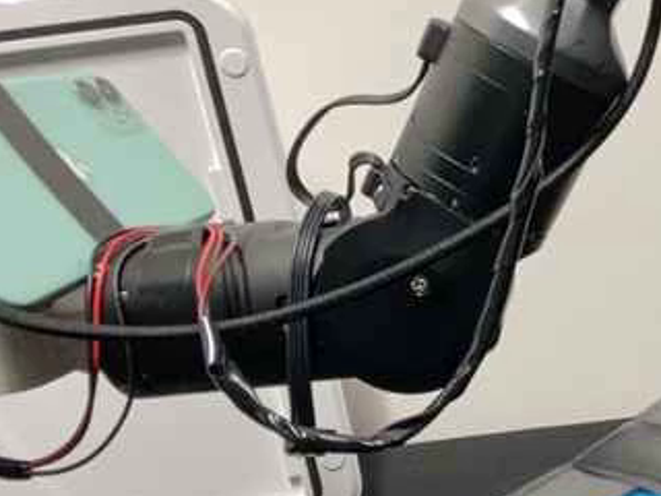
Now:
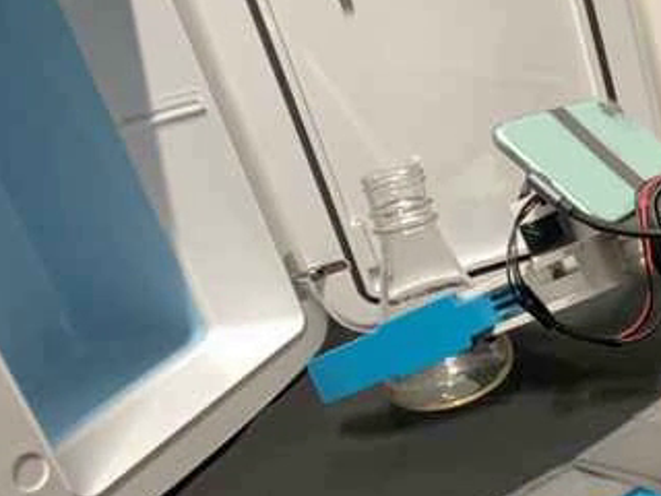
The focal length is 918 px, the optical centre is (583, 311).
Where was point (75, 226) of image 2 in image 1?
out of view
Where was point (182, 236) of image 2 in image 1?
out of view
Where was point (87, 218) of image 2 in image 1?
out of view
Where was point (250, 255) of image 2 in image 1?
out of view
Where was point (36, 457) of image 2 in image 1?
out of view
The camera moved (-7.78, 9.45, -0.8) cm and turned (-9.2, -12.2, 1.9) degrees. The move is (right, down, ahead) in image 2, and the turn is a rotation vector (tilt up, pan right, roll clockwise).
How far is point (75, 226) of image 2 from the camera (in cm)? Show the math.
Same point in image 1: out of view, so can't triangulate
Estimated depth: about 65.2 cm
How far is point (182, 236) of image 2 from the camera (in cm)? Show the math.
Same point in image 1: out of view, so can't triangulate
Estimated depth: about 63.3 cm
